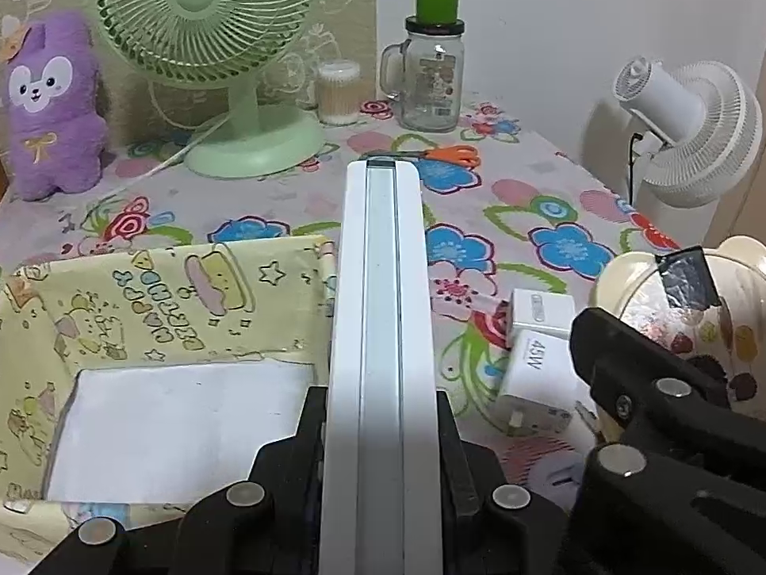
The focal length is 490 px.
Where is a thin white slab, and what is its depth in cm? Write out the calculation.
Position in the image: (382, 397)
Endpoints: (326, 419), (437, 416)
Size in the image = sqrt((437 - 326)^2 + (419 - 416)^2) = 111 px
Physical size: about 2.0 cm
Distance from the camera = focal length * physical size / size in the image = 490 * 2.0 / 111 = 8.8 cm
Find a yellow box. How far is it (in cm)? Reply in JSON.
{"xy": [128, 324], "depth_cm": 26.7}
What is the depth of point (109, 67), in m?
0.525
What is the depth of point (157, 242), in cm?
42.2
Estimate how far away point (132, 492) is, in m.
0.231
